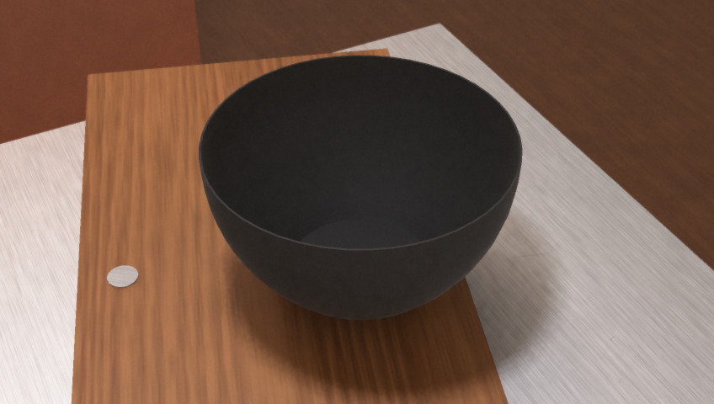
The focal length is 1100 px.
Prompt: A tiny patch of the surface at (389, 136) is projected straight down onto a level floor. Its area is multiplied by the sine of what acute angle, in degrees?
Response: 24°

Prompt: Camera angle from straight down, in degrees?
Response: 50°

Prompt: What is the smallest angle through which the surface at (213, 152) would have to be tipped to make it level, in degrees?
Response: 82°

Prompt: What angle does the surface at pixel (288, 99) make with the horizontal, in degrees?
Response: 82°

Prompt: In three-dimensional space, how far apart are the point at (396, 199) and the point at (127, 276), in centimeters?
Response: 22.7 centimetres

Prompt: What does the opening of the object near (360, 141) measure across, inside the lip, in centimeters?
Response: 22.9 centimetres

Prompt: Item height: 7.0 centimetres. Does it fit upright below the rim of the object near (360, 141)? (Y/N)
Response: Y

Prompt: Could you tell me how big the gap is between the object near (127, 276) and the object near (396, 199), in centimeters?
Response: 9.3 centimetres

